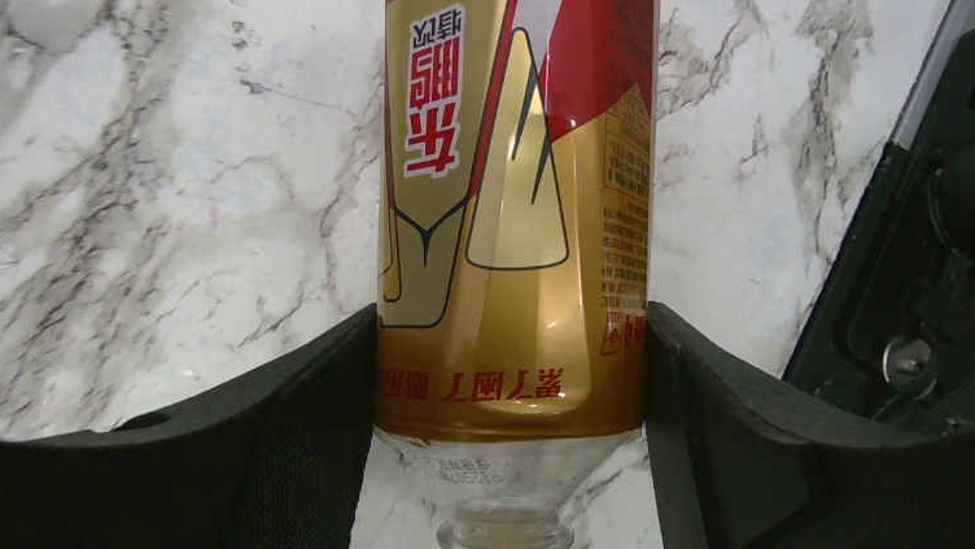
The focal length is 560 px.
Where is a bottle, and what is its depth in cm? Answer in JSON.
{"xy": [524, 3], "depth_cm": 11.6}
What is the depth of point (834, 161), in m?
0.27
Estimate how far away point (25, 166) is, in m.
0.19
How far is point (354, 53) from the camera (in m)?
0.22
